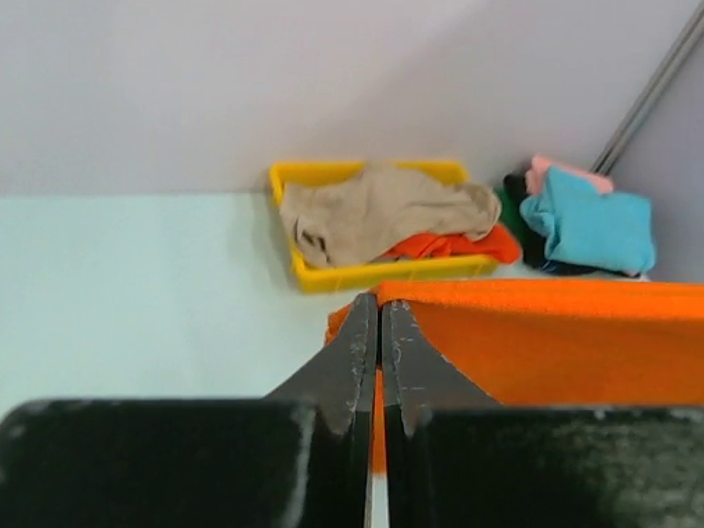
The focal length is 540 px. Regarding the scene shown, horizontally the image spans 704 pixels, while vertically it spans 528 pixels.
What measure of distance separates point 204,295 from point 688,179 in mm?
886

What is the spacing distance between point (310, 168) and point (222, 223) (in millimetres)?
172

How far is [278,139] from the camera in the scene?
0.880 meters

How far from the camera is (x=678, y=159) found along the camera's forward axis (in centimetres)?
98.9

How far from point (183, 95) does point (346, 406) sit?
783 mm

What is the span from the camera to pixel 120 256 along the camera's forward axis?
0.800 meters

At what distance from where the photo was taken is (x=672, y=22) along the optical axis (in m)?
0.907

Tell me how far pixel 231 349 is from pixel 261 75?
1.281 feet

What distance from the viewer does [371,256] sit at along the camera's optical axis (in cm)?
83.6

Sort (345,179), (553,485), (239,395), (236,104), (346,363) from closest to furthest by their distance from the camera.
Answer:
1. (553,485)
2. (346,363)
3. (239,395)
4. (236,104)
5. (345,179)

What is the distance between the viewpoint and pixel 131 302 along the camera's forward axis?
75.4cm

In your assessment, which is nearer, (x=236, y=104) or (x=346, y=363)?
(x=346, y=363)

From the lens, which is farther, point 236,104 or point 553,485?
point 236,104

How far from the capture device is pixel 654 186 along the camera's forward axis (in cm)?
104.4

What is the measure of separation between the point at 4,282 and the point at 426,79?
673 millimetres

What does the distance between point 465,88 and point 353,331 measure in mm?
869

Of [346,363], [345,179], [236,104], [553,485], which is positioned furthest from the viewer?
[345,179]

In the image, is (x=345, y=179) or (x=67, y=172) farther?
(x=345, y=179)

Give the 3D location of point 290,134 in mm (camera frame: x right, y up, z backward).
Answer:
(-98, 210, -878)

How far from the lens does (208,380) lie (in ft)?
2.305

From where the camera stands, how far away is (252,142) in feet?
2.855

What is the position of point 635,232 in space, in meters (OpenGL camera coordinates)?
(0.518, 0.057, -0.956)

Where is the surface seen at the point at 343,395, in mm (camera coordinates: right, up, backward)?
(-1, -19, -82)
